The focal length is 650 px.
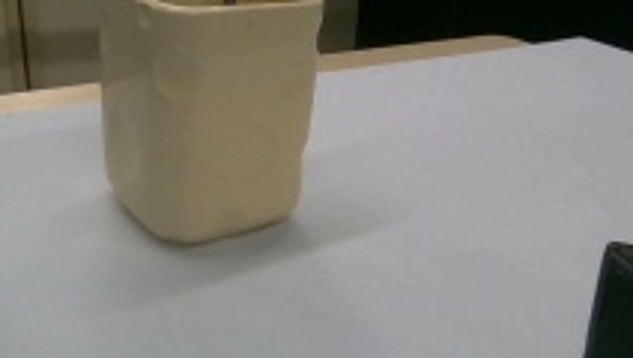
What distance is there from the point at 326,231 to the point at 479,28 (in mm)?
1338

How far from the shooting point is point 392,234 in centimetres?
33.4

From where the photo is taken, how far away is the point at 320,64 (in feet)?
2.133

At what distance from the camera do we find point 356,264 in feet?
1.001

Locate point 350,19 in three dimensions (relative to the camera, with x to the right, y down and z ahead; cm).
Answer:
(9.5, -48.2, 205.3)

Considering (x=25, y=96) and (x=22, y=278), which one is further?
(x=25, y=96)

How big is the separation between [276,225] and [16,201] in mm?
134

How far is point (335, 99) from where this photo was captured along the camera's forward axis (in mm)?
505

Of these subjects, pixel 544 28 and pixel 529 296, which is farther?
pixel 544 28

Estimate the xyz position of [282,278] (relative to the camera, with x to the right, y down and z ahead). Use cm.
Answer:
(-1.6, 4.5, 28.5)

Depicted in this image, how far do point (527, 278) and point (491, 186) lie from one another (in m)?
0.096

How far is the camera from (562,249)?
0.340 m

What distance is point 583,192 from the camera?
403 mm

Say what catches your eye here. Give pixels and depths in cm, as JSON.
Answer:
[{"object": "cup", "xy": [213, 99], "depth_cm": 26.2}]

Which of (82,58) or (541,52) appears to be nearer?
(541,52)

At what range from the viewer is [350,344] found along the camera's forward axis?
0.252 meters

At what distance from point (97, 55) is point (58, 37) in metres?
0.111

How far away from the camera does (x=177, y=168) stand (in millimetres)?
272
